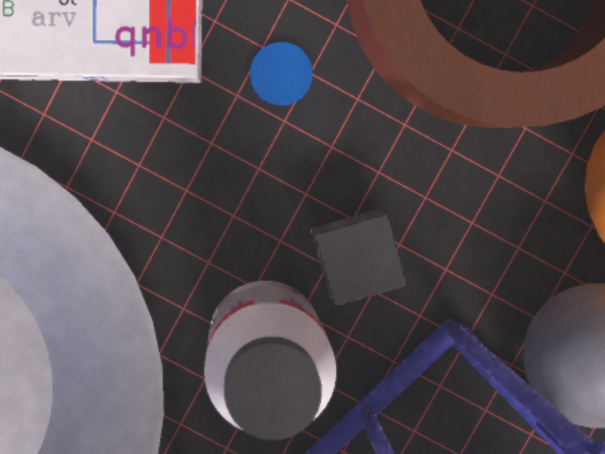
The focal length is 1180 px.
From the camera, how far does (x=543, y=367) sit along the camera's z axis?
1.383ft

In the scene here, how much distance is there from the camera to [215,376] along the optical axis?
377 millimetres

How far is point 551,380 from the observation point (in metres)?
0.42

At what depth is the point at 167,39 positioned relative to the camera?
40.4cm

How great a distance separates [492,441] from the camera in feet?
1.52

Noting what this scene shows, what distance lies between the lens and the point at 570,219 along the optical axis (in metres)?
0.46

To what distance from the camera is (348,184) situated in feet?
1.48
